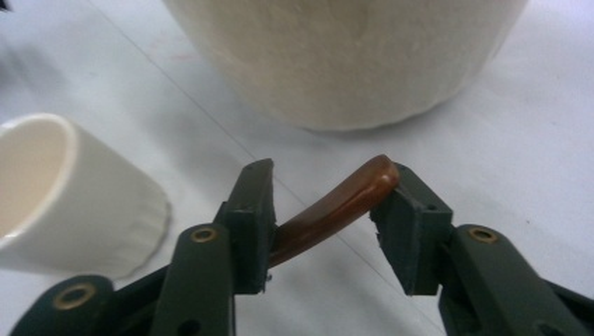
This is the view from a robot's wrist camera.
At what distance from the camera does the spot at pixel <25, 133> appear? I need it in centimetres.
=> 13.5 centimetres
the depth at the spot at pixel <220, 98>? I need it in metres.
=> 0.208 metres
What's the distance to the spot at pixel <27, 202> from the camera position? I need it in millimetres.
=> 146 millimetres
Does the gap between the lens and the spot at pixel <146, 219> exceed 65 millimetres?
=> yes
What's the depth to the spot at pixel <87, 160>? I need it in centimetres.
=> 11.8 centimetres
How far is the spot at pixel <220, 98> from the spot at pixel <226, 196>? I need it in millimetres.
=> 75 millimetres
